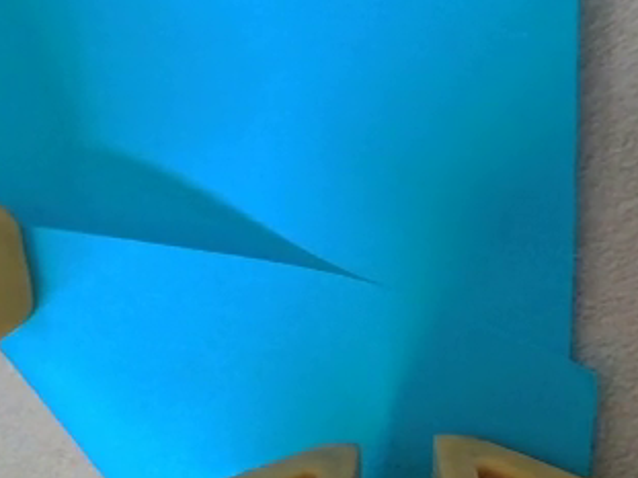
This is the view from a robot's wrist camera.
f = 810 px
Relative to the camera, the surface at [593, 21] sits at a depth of 6.9 cm.
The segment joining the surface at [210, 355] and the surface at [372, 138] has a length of 4.1 cm.
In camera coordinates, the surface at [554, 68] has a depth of 7.1 cm.
